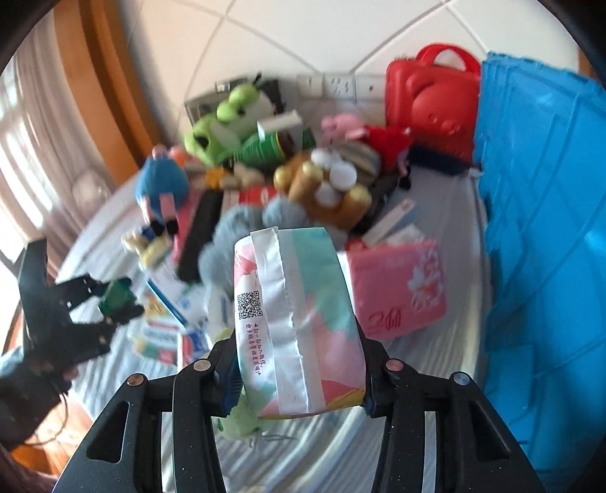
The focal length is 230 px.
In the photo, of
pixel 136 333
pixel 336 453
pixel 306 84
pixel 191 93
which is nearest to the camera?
pixel 336 453

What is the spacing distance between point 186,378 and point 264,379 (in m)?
0.027

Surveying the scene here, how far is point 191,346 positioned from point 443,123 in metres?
0.588

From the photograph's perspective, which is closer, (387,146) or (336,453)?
(336,453)

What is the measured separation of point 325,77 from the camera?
1.608ft

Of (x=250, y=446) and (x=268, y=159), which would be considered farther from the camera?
(x=268, y=159)

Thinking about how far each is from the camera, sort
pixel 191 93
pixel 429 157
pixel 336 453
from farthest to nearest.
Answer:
pixel 191 93 → pixel 429 157 → pixel 336 453

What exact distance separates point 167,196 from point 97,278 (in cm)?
30.5

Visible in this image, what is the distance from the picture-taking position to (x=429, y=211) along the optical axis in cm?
35.1

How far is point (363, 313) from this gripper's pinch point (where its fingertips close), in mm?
87

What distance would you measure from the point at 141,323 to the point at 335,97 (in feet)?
2.248

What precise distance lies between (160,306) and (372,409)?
32.6 cm

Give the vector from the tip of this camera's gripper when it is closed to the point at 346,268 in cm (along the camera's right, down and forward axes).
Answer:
(4.0, -2.8, 6.9)

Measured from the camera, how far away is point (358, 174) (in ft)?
1.269

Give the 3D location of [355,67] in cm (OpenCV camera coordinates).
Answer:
(14.7, -50.0, 44.5)

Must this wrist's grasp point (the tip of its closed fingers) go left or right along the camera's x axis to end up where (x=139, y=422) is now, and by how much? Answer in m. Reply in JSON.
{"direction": "left", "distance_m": 0.046}

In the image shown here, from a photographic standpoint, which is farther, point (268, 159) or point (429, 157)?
point (429, 157)

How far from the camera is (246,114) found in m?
0.391

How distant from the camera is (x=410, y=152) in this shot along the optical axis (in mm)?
441

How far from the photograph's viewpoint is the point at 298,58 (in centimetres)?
46.3

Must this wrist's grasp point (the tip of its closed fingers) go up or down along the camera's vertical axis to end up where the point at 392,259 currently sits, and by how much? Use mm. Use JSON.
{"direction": "up", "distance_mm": 36}

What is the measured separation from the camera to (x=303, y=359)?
2.93 inches

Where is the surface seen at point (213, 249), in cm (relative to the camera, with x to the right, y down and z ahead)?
(-9.1, -1.0, 23.9)

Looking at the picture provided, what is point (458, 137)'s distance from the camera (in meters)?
0.363

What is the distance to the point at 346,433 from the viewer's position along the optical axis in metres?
0.187

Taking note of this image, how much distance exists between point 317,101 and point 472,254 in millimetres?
555

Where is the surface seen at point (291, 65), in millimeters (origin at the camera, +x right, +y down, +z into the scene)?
(-20, -537, 487)
